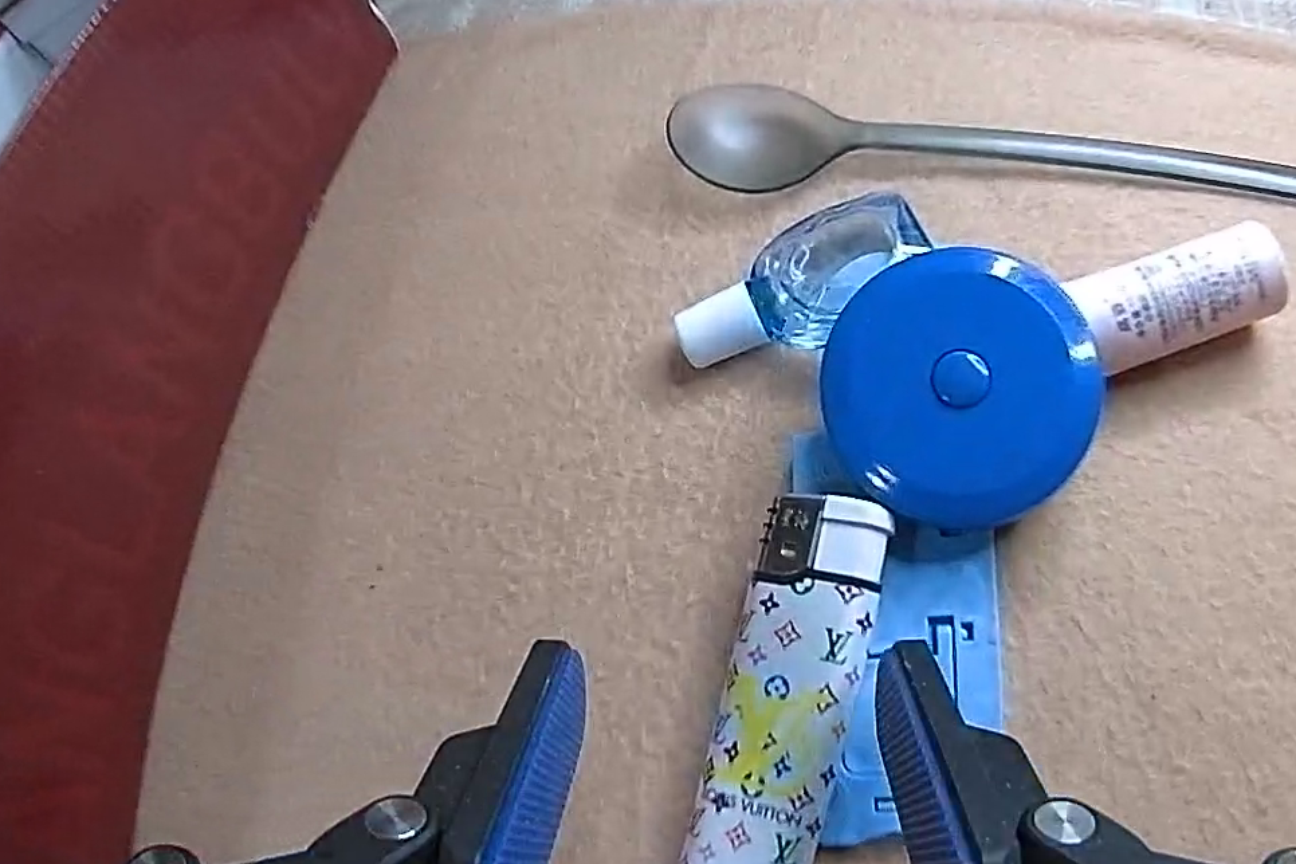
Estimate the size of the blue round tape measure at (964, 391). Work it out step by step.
Real span: about 4.8 cm
Edge pixels: (861, 288), (1058, 485)
Apparent span = sqrt((1058 - 861)^2 + (485 - 288)^2) = 279 px
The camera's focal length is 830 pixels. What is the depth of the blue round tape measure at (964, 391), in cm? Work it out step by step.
Depth = focal length * real span / apparent span = 830 * 4.8 / 279 = 14.3 cm
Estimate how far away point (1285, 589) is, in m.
0.13
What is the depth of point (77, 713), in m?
0.15
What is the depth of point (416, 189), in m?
0.23
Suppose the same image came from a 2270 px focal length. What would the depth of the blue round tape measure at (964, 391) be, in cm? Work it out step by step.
Depth = focal length * real span / apparent span = 2270 * 4.8 / 279 = 39.1 cm
